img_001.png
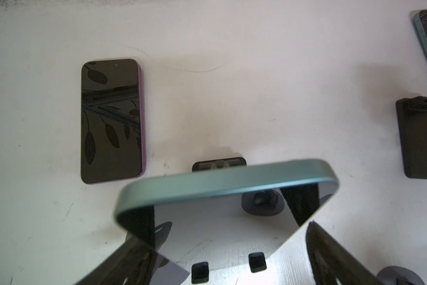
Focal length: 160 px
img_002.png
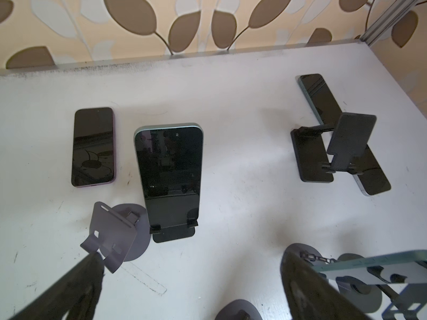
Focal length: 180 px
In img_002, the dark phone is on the left.
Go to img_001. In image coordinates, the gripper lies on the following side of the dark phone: right.
